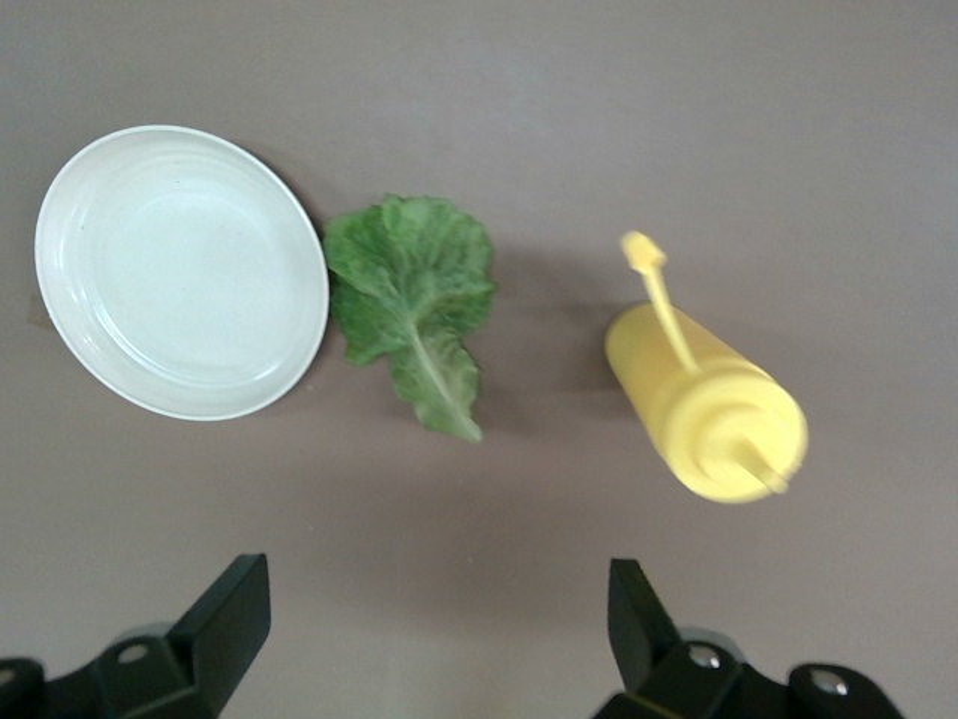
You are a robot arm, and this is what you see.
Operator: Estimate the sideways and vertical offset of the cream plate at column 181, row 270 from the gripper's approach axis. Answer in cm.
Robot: left: 19.8 centimeters, then up: 9.5 centimeters
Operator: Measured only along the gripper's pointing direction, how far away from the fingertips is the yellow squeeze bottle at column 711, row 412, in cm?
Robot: 9.0 centimeters
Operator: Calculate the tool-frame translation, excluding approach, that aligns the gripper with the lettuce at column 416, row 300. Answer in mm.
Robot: left: 31 millimeters, then up: 74 millimeters
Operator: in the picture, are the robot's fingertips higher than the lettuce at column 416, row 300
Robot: no
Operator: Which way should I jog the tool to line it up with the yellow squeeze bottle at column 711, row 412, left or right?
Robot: right
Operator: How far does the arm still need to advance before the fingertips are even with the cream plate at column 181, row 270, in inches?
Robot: 10.1 inches
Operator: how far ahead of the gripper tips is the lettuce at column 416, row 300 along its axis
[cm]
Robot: 23.9 centimeters
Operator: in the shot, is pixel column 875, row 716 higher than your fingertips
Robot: no
